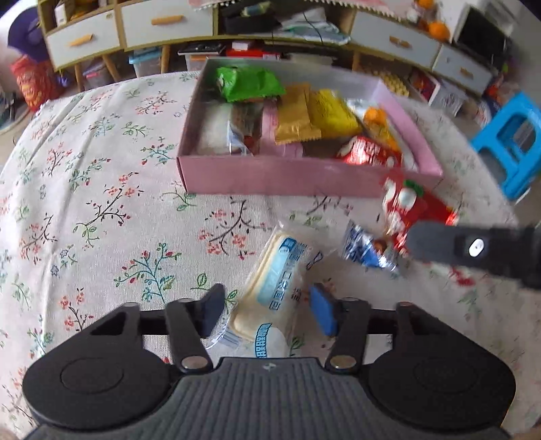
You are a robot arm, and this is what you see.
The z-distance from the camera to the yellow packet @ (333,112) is 23.5 cm.
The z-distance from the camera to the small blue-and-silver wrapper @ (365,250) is 19.2 cm.
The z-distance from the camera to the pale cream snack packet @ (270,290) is 14.2 cm.
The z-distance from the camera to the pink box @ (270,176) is 20.1 cm.
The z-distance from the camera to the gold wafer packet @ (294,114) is 21.4 cm.
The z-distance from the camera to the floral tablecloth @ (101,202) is 20.0 cm.
